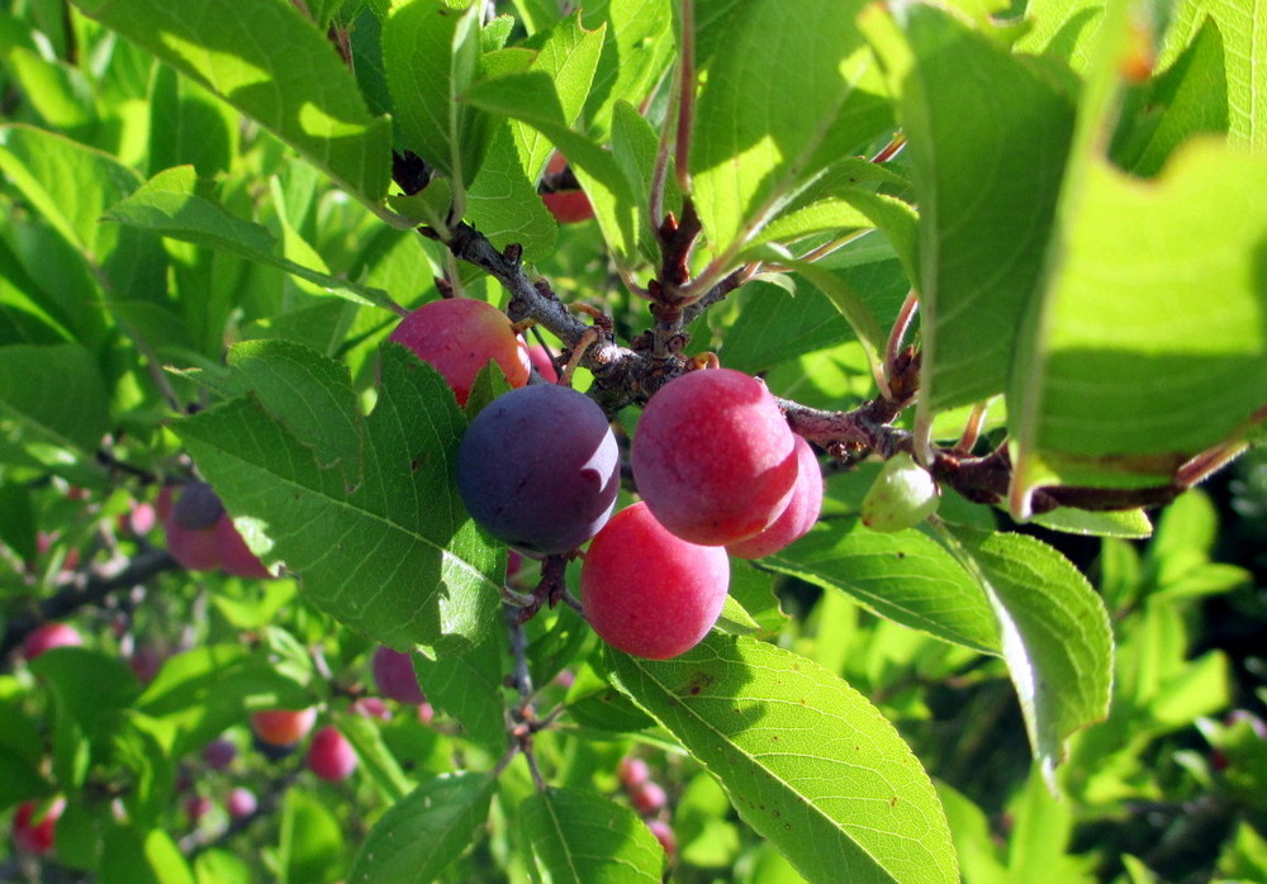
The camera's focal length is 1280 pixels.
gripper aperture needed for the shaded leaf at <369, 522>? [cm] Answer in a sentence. The real width of the shaded leaf at <369, 522> is roughly 4 cm.
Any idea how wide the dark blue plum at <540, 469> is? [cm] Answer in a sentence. To grasp the dark blue plum at <540, 469>, the gripper must open about 2 cm.
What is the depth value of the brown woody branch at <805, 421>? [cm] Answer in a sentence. The distance between the camera and the brown woody branch at <805, 421> comes out to 20 cm.
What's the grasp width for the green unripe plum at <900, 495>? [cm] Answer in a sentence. The green unripe plum at <900, 495> has a width of 1 cm.
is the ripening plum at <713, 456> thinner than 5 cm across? yes
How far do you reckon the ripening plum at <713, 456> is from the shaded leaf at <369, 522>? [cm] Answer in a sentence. The ripening plum at <713, 456> and the shaded leaf at <369, 522> are 5 cm apart.
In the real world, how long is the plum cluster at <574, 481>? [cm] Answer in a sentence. The true length of the plum cluster at <574, 481>, not its pixel size, is 6 cm.
